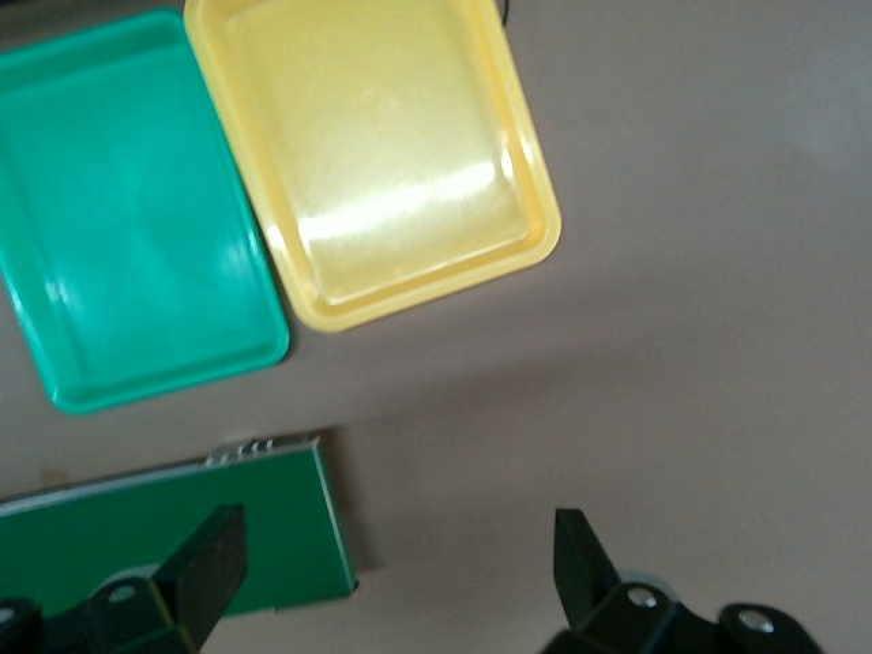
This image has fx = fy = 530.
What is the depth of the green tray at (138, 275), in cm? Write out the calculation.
Physical size ≈ 33.5 cm
Edge pixels: (64, 37), (172, 388)
Size in the image = √((172 − 64)² + (388 − 37)²) = 367 px
Distance = focal length × physical size ÷ size in the image = 530 × 33.5 ÷ 367 = 48.4 cm
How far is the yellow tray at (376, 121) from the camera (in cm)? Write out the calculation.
Physical size ≈ 26.4 cm
Edge pixels: (242, 173), (517, 78)
Size in the image = √((517 − 242)² + (173 − 78)²) = 291 px
Distance = focal length × physical size ÷ size in the image = 530 × 26.4 ÷ 291 = 48.1 cm
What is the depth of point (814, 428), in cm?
54.5
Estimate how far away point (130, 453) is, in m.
0.555
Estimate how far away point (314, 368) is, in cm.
53.9
